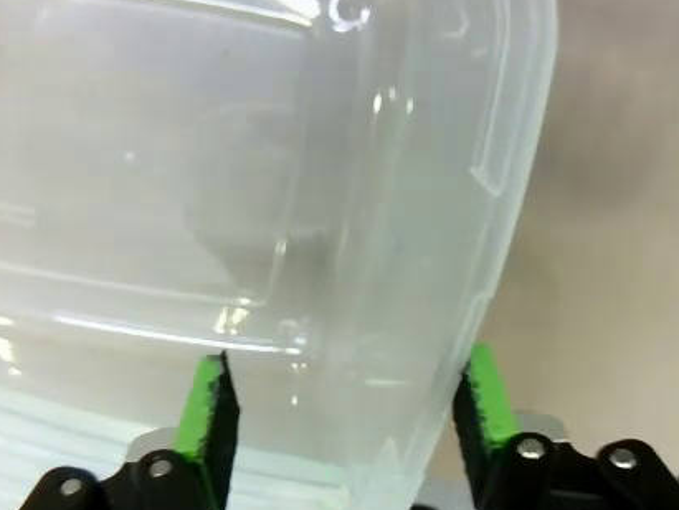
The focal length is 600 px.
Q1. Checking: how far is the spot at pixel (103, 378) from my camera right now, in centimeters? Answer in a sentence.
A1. In camera coordinates, the spot at pixel (103, 378) has a depth of 25.5 cm.

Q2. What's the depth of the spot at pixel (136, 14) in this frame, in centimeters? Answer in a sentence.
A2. From the lens, the spot at pixel (136, 14) is about 19.0 cm away.

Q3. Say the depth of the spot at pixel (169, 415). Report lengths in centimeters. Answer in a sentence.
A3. Measured from the camera, the spot at pixel (169, 415) is 26.1 cm away.

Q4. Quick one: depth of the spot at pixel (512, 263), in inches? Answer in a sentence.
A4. The estimated depth of the spot at pixel (512, 263) from the camera is 9.3 in.

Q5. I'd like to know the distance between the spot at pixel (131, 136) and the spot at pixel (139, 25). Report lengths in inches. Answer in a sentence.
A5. Between the spot at pixel (131, 136) and the spot at pixel (139, 25), the distance is 1.6 in.

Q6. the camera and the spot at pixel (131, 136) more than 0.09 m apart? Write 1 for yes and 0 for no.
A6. 1

